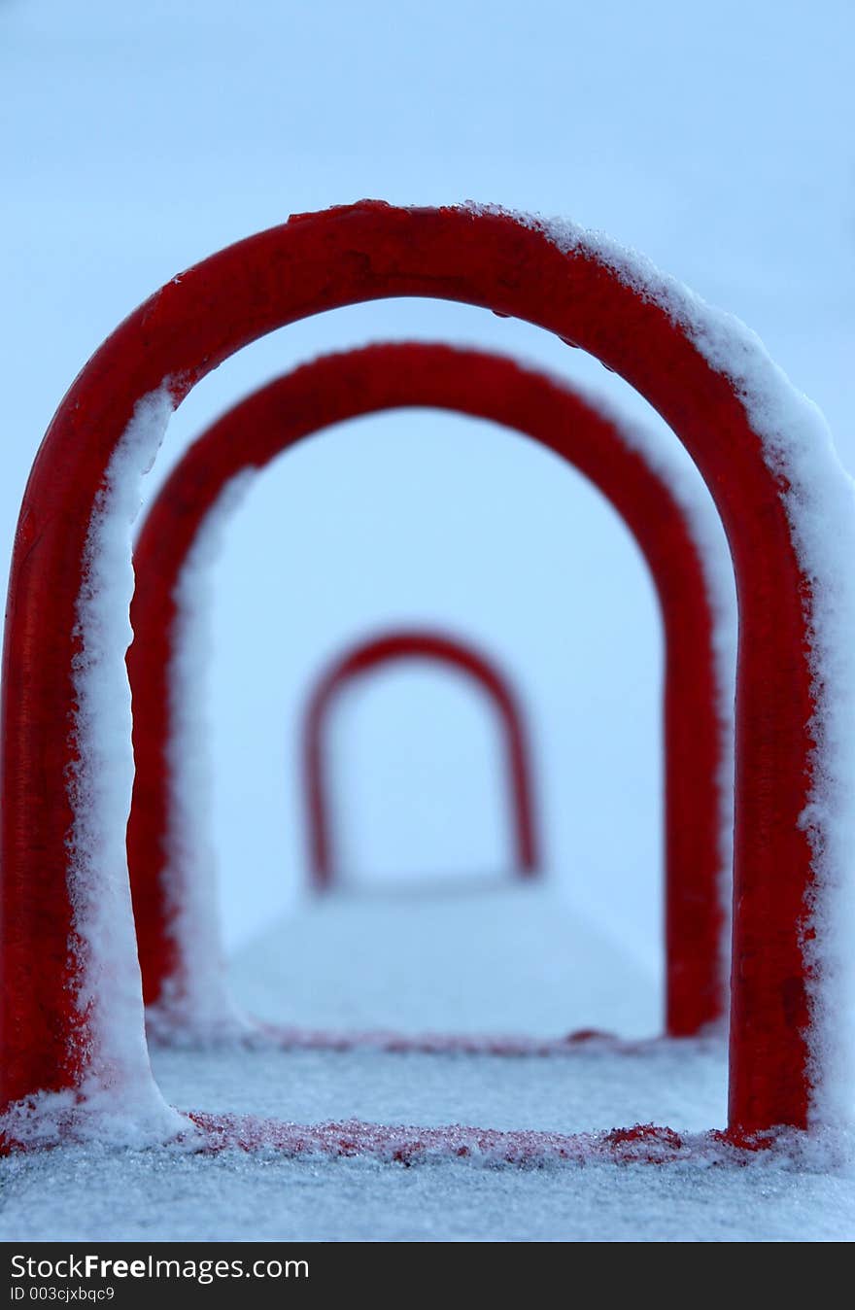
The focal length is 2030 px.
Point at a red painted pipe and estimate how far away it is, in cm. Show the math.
Position in the image: (568, 441)
Edge pixels: (170, 478), (720, 798)
Apparent span = √((720 − 170)² + (798 − 478)²) = 636 px
Physical span ≈ 47.5 cm
Depth = focal length × physical span ÷ apparent span = 2030 × 47.5 ÷ 636 = 151.6 cm
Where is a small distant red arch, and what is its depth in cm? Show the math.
Position in the image: (436, 655)
Edge pixels: (302, 739), (526, 737)
Apparent span = √((526 − 302)² + (739 − 737)²) = 224 px
Physical span ≈ 31.2 cm
Depth = focal length × physical span ÷ apparent span = 2030 × 31.2 ÷ 224 = 282.8 cm
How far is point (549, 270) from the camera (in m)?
1.200
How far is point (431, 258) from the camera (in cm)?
120.3
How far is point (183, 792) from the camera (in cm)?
151.8
